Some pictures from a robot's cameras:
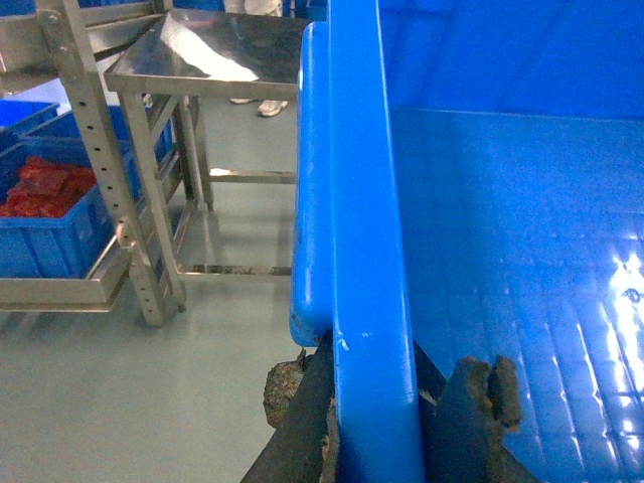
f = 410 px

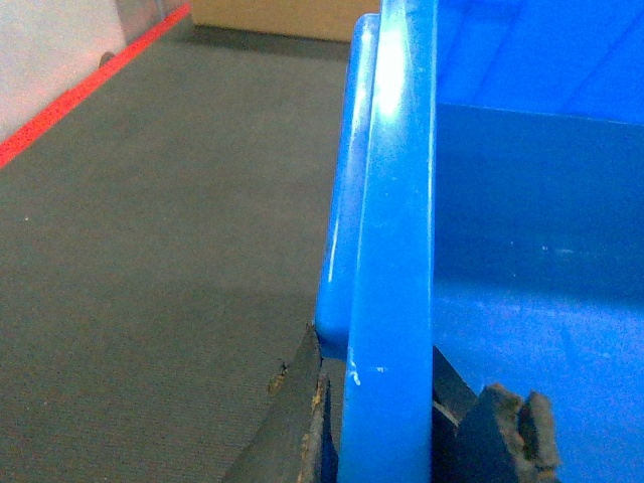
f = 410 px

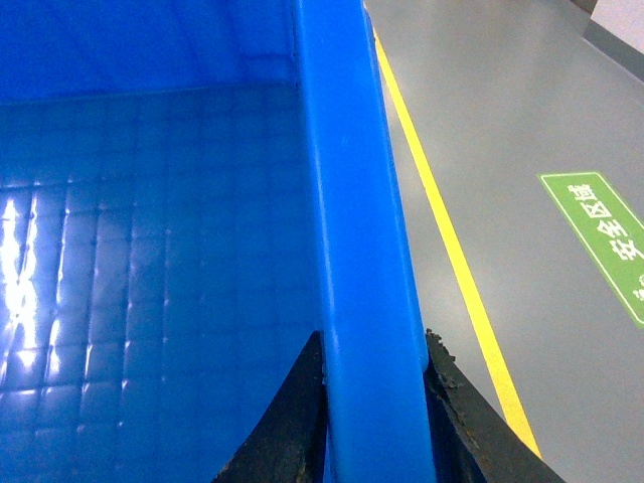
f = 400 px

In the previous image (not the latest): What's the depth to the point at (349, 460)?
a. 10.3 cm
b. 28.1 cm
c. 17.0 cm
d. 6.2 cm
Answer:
d
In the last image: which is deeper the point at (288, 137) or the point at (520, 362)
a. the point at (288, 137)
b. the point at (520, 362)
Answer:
b
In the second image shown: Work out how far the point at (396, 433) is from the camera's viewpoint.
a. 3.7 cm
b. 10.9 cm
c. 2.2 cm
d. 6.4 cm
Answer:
d
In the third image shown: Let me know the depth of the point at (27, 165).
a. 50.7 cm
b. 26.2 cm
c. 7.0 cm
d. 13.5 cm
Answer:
b
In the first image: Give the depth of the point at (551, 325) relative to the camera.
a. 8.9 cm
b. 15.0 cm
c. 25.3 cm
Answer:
c
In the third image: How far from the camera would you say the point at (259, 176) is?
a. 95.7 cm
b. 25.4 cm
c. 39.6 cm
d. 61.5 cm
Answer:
b
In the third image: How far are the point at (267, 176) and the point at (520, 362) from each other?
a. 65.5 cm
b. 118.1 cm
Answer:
b
